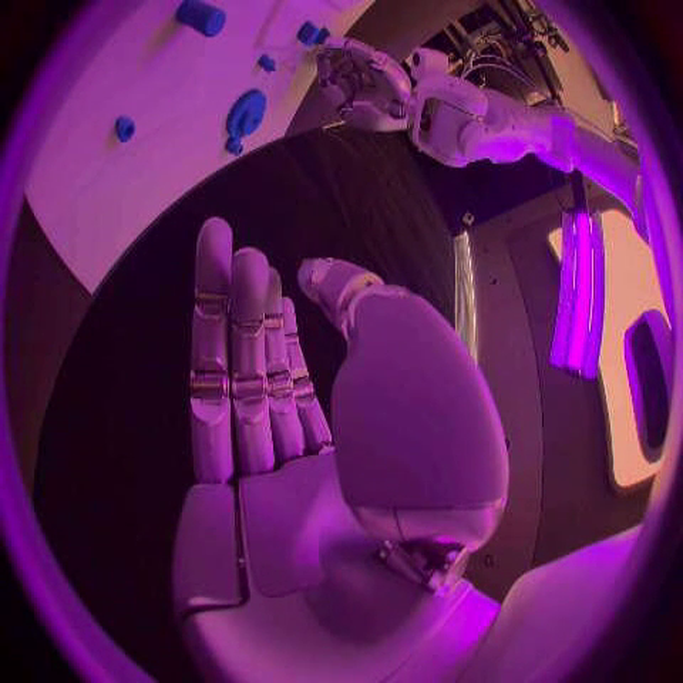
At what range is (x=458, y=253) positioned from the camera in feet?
7.556

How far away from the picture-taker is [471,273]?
199.0 centimetres

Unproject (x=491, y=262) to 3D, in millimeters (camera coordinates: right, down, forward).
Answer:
(1855, -737, 1787)

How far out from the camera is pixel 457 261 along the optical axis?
7.446 ft

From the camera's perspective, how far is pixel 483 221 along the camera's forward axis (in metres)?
2.091

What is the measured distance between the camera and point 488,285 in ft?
5.693

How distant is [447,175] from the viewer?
6.371 feet

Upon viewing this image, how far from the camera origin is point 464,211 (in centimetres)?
215.4

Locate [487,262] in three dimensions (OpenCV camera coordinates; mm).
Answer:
(1834, -749, 1843)

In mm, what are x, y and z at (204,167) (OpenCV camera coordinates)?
(-179, -186, 180)

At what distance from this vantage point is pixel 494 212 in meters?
1.916

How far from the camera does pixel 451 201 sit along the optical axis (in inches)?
84.65
